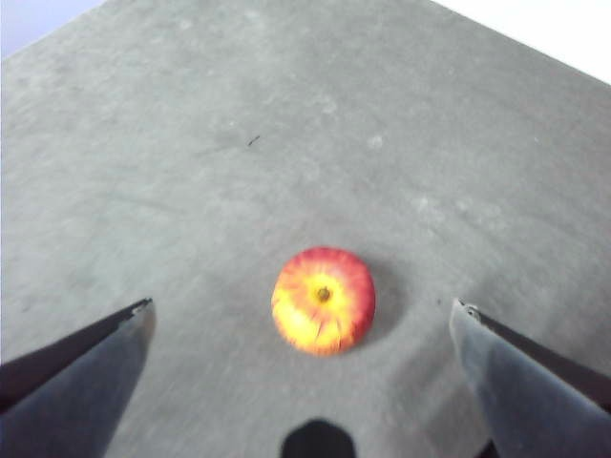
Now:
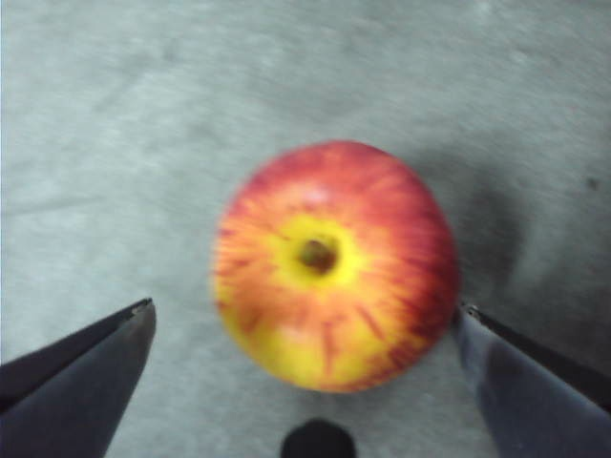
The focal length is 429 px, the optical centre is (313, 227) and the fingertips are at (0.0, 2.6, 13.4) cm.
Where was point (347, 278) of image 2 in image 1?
[334, 306]
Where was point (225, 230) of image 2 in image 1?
[289, 270]
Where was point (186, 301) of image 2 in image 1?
[225, 290]
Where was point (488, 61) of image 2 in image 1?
[417, 228]
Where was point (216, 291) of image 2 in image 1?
[277, 295]
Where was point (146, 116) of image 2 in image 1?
[226, 175]
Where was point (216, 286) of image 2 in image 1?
[278, 293]
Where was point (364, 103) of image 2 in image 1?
[354, 223]
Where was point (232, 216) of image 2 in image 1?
[293, 265]
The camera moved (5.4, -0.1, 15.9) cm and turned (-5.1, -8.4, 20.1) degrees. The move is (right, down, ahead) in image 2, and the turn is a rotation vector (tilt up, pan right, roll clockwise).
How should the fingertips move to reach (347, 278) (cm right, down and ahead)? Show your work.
Same point in image 1: (334, 306)
Lens distortion: small
With the camera's turn undone = (334, 306) rotated by (5.1, 8.4, -20.1) degrees = (416, 246)
Parallax in x = 416 − 347 = 69 px
Pixels from centre = 416 − 313 = 103 px
Depth = (focal length × move right − pixels from centre × move ahead) / parallax = (429 × 5.4 − 103 × 15.9) / 69 = (2316.6 − 1637.7) / 69 = 678.9 / 69 = 9.8 cm
Right of the camera = (x − centre x) × depth / focal length = (347 − 313) × 9.8 / 429 = 0.8 cm
Down from the camera = (y − centre y) × depth / focal length = (278 − 227) × 9.8 / 429 = 1.2 cm
From the fingertips = (right, down, depth) − fingertips = (0.8, 1.2, 9.8) − (0.0, 2.6, 13.4) = (0.8, -1.4, -3.6) cm
Is that point where the fingertips would close? no
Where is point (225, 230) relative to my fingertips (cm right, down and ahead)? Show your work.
Same point in image 1: (289, 270)
Lens distortion: small
With the camera's turn undone = (289, 270) rotated by (5.1, 8.4, -20.1) degrees = (360, 227)
Parallax in x = 360 − 225 = 135 px
Pixels from centre = 360 − 313 = 47 px
Depth = (focal length × move right − pixels from centre × move ahead) / parallax = (429 × 5.4 − 47 × 15.9) / 135 = (2316.6 − 747.3) / 135 = 1569.3 / 135 = 11.6 cm
Right of the camera = (x − centre x) × depth / focal length = (225 − 313) × 11.6 / 429 = -2.4 cm
Down from the camera = (y − centre y) × depth / focal length = (230 − 227) × 11.6 / 429 = 0.1 cm
From the fingertips = (right, down, depth) − fingertips = (-2.4, 0.1, 11.6) − (0.0, 2.6, 13.4) = (-2.4, -2.5, -1.8) cm
Is that point where the fingertips would close? no
